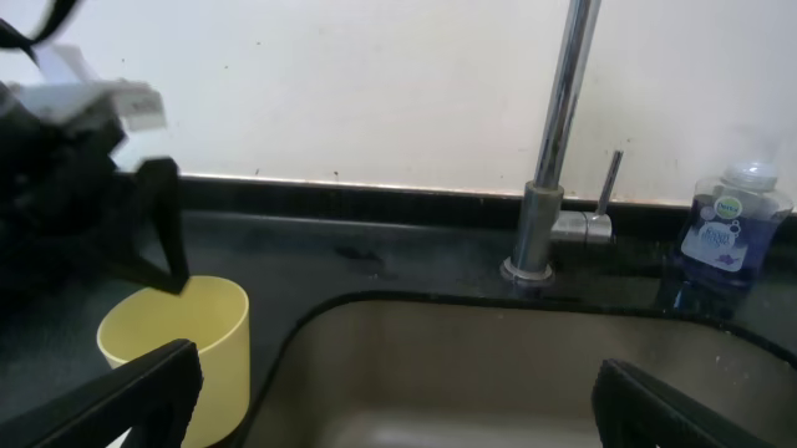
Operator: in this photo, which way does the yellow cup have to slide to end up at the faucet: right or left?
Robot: right
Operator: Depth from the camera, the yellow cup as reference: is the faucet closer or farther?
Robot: farther
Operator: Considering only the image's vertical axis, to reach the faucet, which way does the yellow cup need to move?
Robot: up
